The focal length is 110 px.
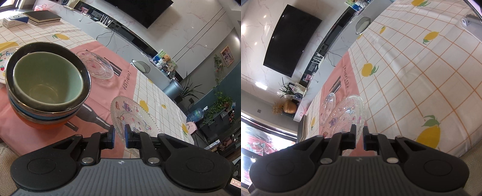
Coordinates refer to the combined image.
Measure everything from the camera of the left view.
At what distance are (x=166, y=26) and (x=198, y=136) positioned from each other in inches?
97.31

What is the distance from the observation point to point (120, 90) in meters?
0.375

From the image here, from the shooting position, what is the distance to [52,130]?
16.2 centimetres

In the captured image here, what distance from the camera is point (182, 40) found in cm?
151.5

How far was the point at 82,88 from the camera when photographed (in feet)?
0.464

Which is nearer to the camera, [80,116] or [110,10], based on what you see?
[80,116]

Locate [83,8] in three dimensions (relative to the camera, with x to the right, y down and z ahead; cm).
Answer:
(-65.2, -159.7, 138.9)

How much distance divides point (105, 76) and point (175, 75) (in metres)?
1.961

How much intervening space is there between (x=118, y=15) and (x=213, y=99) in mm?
2679

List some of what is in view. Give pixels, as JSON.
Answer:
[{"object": "small box", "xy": [13, 20]}]

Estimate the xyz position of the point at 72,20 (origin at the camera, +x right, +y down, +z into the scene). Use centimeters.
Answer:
(-77.2, -127.1, 132.9)

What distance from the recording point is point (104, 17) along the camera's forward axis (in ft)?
4.759

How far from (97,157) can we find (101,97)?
0.237 m

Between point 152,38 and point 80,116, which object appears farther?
point 152,38

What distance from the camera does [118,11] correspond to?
1.392 meters

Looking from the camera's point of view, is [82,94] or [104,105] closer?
[82,94]

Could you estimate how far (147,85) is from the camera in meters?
0.579

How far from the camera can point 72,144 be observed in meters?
0.076
